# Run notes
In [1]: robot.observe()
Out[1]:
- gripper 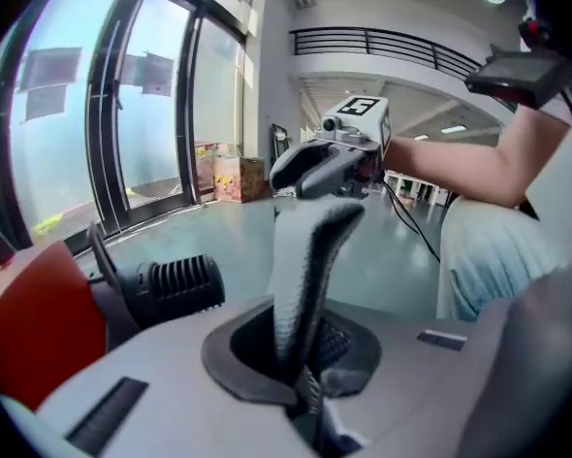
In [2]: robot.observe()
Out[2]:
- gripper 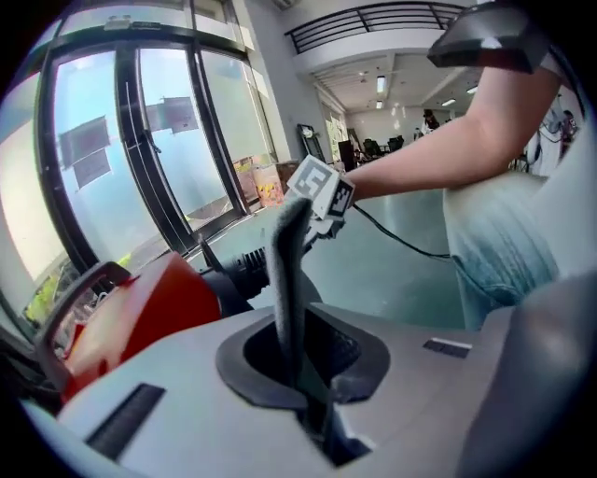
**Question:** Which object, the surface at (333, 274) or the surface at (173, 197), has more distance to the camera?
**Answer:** The surface at (173, 197)

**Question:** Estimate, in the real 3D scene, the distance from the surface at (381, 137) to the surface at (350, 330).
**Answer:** Approximately 6.43 m

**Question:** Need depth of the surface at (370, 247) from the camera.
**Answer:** Approximately 0.64 m

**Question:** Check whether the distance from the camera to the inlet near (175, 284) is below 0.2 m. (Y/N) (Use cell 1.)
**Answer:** Y

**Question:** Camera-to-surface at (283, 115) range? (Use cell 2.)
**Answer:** Approximately 1.68 m

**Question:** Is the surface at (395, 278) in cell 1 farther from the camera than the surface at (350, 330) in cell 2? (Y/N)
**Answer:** Y

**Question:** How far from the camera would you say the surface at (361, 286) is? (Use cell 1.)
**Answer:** Approximately 0.53 m

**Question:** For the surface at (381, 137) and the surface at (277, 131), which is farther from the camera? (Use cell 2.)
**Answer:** The surface at (381, 137)

